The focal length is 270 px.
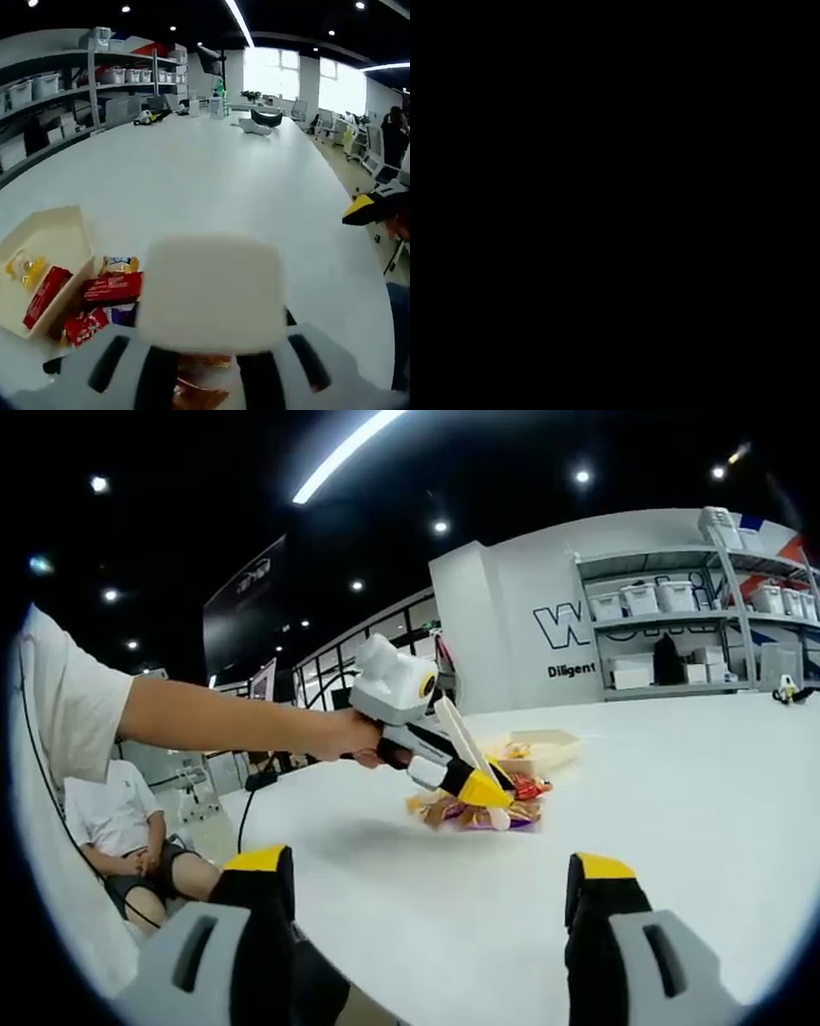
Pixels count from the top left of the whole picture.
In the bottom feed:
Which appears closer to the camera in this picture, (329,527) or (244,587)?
(244,587)

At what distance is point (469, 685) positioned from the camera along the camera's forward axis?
9.303ft

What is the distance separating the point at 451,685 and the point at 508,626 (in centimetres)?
91.1

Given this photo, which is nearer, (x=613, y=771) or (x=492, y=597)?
(x=613, y=771)

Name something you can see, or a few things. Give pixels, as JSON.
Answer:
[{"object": "seated person", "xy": [121, 821]}]

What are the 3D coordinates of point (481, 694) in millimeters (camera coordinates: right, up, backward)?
(588, 388, -2770)

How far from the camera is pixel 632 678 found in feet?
5.420

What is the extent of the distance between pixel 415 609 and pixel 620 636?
2.895 metres

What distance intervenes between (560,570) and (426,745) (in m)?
2.859

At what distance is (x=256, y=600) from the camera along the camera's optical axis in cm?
69.2

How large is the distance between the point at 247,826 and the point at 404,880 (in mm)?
305

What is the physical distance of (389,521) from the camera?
2.201m

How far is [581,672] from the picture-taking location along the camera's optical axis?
2315mm

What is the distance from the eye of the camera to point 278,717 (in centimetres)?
24.6

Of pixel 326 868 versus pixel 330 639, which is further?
pixel 330 639

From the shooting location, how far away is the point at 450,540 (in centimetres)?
265.9

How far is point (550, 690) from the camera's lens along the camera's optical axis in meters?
2.568

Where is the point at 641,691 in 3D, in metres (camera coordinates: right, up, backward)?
(1.621, 0.299, -1.547)
